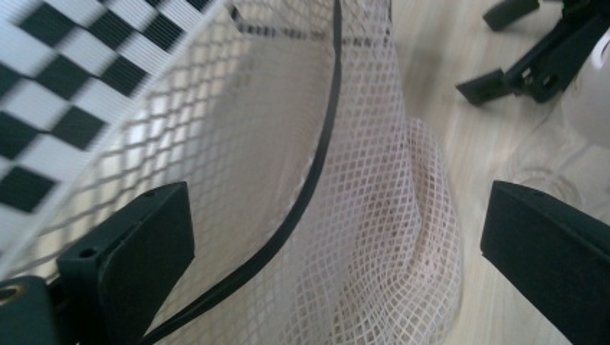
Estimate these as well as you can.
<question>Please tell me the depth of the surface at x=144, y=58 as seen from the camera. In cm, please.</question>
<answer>7.7 cm</answer>
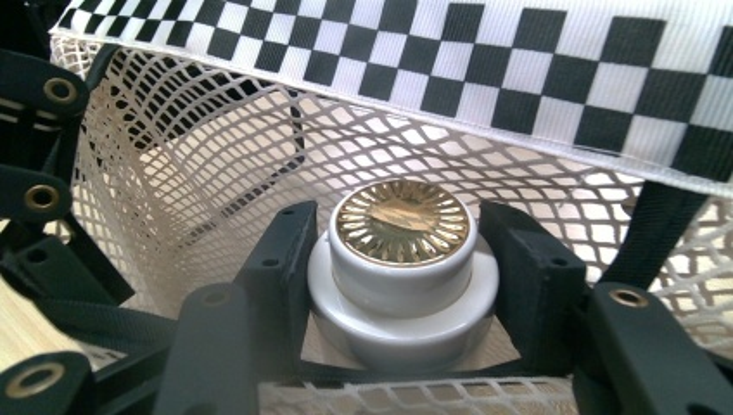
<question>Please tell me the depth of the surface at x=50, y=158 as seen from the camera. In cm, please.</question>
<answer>8.0 cm</answer>
